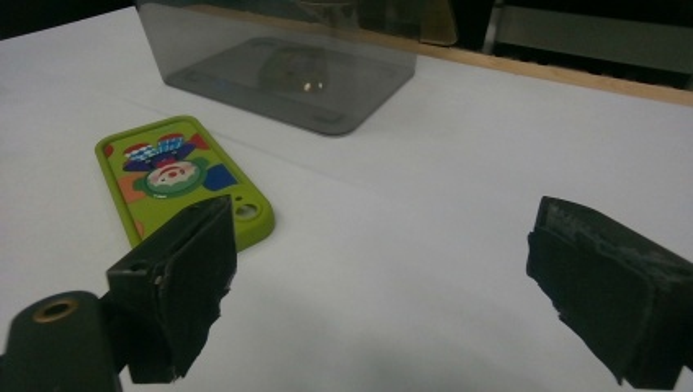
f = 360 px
which of the point at (571, 25) and the point at (28, 89) does the camera see from farther away
Use a full sentence.
Of the point at (571, 25) and the point at (28, 89), the more distant from the viewpoint is the point at (571, 25).

Which lies at the greater depth: the point at (283, 242) or the point at (563, 129)? Use a full sentence.
Given the point at (283, 242) and the point at (563, 129), the farther one from the lens is the point at (563, 129).

Which is the more distant of the point at (448, 334) and the point at (23, 44)? Use a full sentence.
Of the two, the point at (448, 334) and the point at (23, 44), the farther is the point at (23, 44).

